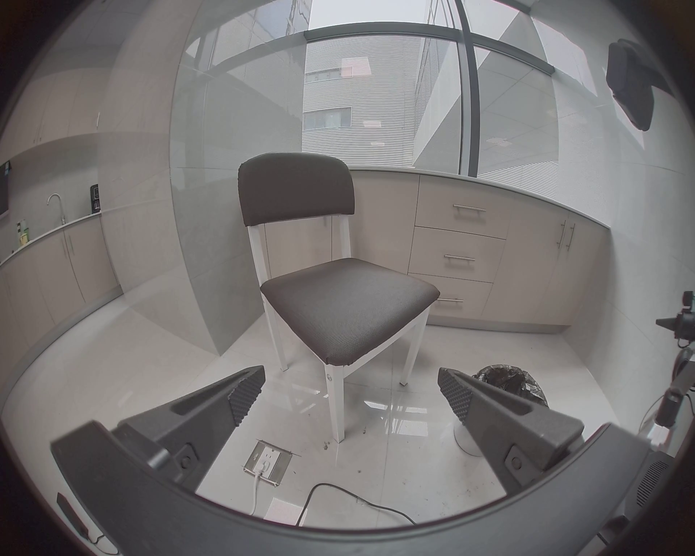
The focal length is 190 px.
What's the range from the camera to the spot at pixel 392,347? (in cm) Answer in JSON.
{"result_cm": 88.6}
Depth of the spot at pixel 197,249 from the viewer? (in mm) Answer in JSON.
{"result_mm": 583}
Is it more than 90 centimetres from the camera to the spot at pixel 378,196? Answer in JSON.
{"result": false}
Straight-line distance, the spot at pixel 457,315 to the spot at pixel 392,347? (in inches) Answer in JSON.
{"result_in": 15.6}
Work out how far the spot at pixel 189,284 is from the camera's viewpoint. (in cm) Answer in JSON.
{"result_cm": 57.8}
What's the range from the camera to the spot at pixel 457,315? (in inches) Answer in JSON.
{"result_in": 35.9}
